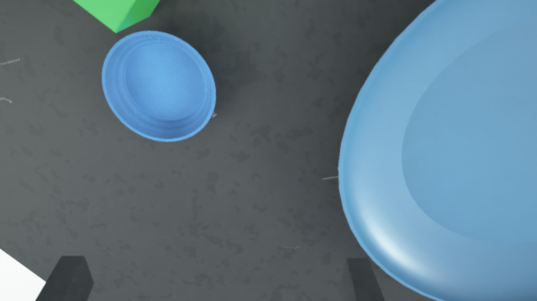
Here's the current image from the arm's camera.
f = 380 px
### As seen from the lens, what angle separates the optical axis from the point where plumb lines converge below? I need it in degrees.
30

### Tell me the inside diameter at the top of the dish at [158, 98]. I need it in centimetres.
5.2

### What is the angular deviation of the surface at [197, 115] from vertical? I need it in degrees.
37

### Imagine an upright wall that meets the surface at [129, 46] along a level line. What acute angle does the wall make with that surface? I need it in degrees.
35

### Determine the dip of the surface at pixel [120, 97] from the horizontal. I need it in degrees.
55

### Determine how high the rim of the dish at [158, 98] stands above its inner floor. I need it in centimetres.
0.9

